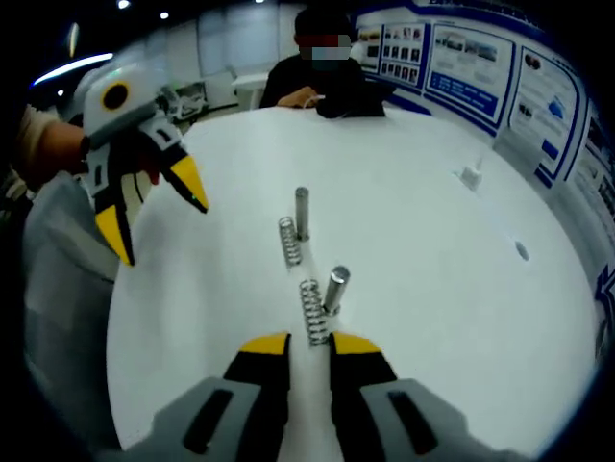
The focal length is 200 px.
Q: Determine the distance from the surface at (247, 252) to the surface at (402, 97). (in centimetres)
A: I get 329.7 centimetres.
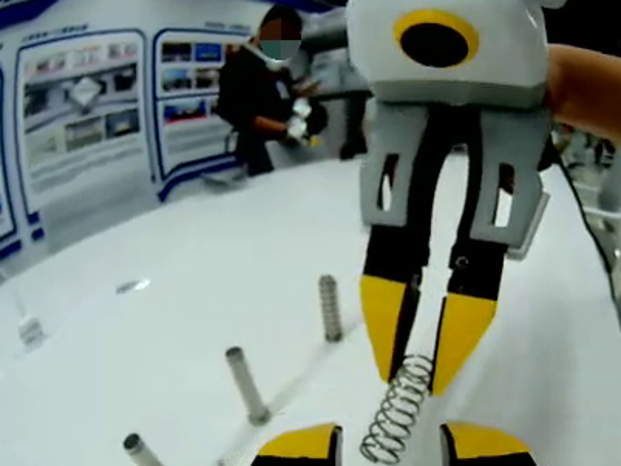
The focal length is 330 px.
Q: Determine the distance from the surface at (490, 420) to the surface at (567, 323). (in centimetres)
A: I get 14.6 centimetres.
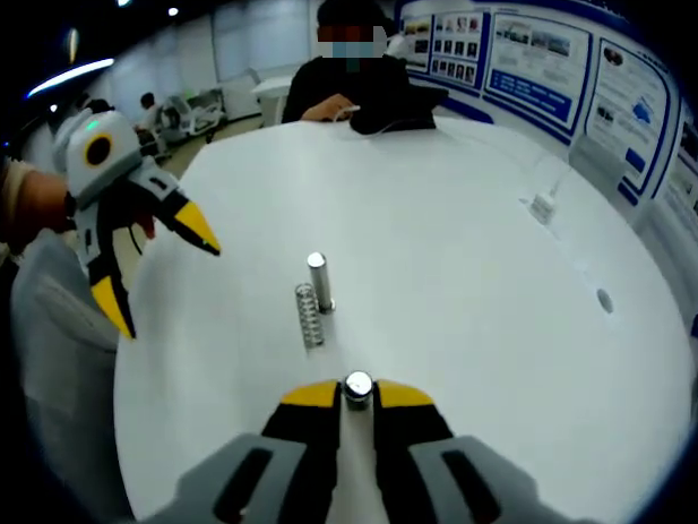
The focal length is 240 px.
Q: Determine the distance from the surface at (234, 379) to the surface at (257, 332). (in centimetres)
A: I get 4.4 centimetres.
